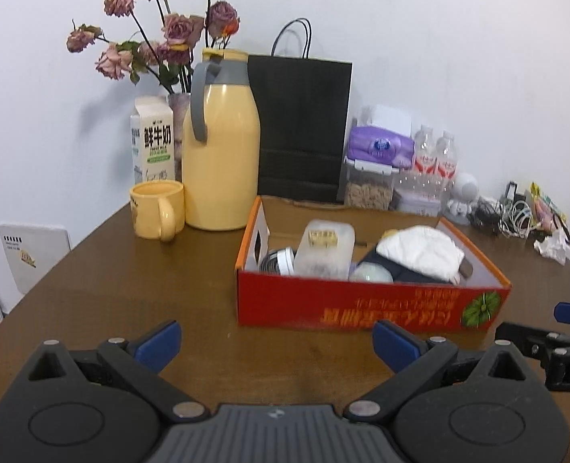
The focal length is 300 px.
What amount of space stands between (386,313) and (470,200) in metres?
0.582

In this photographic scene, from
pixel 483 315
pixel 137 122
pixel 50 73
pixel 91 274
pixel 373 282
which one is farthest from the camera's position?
pixel 50 73

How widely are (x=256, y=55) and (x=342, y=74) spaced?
178 mm

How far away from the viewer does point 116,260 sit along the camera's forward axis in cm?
39.8

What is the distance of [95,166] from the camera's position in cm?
71.8

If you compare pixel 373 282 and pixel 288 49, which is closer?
pixel 373 282

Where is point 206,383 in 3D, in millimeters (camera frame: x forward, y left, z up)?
(233, 69, -133)

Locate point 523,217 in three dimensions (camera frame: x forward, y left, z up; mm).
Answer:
(656, -677, 50)

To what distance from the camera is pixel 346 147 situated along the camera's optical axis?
0.618 meters

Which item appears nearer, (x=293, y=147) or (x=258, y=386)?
(x=258, y=386)

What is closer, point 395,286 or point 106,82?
point 395,286

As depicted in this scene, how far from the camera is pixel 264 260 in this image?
1.264 ft

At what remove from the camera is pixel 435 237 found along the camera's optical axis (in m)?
0.363

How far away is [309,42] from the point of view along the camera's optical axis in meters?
0.594

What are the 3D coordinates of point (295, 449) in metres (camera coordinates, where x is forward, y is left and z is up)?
(0.045, -0.002, -0.041)

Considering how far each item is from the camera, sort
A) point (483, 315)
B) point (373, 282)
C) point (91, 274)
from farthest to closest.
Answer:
1. point (91, 274)
2. point (483, 315)
3. point (373, 282)

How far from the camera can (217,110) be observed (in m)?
0.440

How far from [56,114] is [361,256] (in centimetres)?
90.7

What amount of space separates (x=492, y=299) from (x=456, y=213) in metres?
0.497

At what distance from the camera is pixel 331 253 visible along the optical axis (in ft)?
1.136

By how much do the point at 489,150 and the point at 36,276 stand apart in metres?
1.604

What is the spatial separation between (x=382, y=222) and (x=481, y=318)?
0.239 metres

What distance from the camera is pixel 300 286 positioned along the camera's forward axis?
28.1 cm
